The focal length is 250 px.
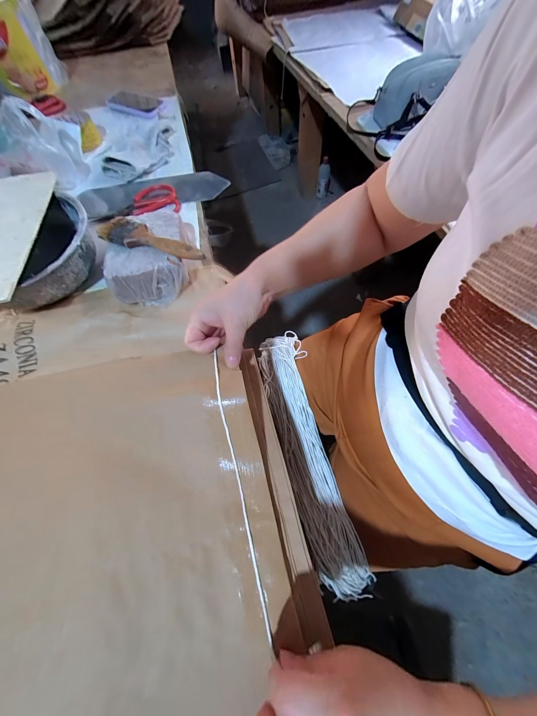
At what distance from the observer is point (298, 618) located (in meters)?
0.234

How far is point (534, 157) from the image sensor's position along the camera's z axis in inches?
5.31

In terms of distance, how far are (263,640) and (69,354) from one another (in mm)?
413

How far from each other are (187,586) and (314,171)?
180.5 centimetres

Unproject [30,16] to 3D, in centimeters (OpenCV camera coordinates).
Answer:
(-68.1, -97.9, 71.8)

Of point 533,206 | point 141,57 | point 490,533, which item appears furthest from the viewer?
point 141,57

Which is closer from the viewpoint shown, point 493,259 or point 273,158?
point 493,259

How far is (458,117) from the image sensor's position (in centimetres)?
17.8

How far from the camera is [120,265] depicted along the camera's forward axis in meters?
0.368

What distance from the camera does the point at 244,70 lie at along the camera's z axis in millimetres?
1780

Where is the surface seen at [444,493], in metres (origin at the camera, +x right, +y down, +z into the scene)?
(0.180, 0.139, 0.257)

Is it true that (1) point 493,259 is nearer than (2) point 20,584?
Yes

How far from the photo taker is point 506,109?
15.0 centimetres

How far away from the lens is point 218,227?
1470 mm

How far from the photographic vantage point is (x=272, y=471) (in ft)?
0.954

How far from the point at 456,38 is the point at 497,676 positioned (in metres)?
1.758

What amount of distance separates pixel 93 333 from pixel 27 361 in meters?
0.099

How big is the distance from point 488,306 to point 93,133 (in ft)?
3.045

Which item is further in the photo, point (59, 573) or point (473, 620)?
point (473, 620)

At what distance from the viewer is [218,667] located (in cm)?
20.6

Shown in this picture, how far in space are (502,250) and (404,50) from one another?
5.041 feet

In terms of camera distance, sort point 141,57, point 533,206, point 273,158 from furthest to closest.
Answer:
1. point 273,158
2. point 141,57
3. point 533,206

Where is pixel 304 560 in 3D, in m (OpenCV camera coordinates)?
(0.038, 0.210, 0.261)
